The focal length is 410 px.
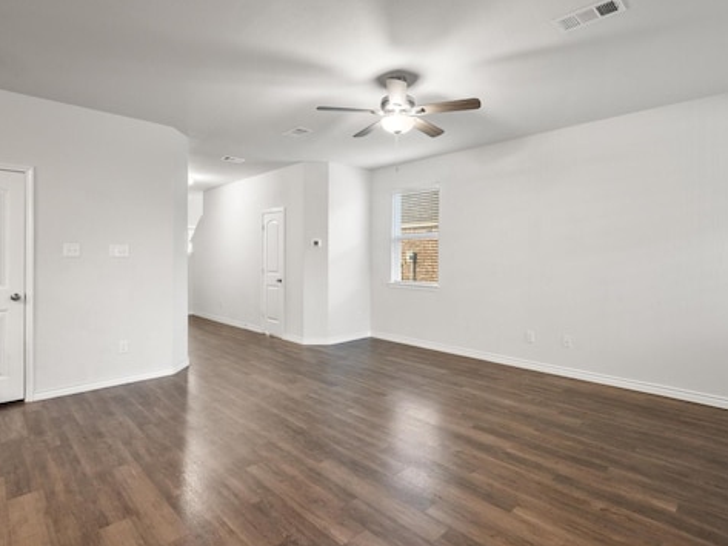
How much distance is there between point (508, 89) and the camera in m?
3.41

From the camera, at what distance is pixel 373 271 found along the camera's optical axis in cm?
656

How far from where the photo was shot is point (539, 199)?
465 cm

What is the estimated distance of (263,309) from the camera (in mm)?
6845

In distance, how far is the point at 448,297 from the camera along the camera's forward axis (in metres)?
5.56

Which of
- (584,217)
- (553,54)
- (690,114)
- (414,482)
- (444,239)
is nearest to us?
(414,482)

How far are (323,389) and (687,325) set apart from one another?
3370mm

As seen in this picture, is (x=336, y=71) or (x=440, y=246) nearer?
(x=336, y=71)

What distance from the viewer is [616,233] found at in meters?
4.10

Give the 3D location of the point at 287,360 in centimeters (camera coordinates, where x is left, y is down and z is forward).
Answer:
(94, 108, 510)

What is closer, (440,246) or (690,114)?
(690,114)

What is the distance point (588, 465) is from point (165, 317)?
13.2 feet

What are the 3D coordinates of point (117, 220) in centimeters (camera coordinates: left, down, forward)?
(241, -51, 408)

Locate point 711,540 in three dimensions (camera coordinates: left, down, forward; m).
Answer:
(-1.59, 1.22, 1.87)

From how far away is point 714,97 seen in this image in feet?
11.5

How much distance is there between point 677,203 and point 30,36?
5151 mm

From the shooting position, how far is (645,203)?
3.92 metres

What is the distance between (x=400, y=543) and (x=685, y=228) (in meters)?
3.67

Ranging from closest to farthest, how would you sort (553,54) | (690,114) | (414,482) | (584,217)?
(414,482), (553,54), (690,114), (584,217)

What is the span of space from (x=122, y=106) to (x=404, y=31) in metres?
2.76

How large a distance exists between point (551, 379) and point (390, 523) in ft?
9.93

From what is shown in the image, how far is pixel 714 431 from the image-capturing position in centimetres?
304

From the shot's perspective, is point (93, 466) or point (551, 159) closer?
point (93, 466)
